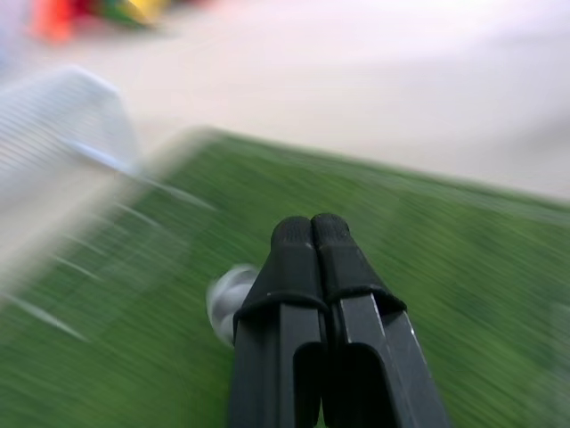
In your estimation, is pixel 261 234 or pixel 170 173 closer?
pixel 261 234

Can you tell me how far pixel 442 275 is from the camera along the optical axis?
127mm

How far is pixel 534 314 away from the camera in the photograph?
0.369 feet

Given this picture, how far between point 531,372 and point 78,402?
0.132m

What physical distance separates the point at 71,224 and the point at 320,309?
0.507ft

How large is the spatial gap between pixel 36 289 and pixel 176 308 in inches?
2.45

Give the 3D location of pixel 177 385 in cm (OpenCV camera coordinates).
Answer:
(-3.2, 5.1, 10.5)

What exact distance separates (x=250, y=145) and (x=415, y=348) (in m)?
0.170

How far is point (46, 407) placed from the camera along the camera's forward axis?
0.338ft

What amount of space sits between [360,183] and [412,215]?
3.2 cm

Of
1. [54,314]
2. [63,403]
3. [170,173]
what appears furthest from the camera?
[170,173]

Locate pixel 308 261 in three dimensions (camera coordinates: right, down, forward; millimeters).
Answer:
(5, 10, 74)

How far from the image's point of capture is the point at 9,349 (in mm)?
119

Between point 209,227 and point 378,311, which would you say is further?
point 209,227

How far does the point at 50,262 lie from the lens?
150 mm

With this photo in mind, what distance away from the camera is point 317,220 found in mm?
94

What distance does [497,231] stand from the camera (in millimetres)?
142

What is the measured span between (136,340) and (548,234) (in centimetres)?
16.0

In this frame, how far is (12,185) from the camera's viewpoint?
20.4cm

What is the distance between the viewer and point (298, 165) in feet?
0.629

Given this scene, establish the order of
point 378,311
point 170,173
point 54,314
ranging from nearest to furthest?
point 378,311
point 54,314
point 170,173

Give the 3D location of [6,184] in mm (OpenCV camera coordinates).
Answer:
(-165, -19, 206)

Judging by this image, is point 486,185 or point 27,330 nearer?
point 27,330
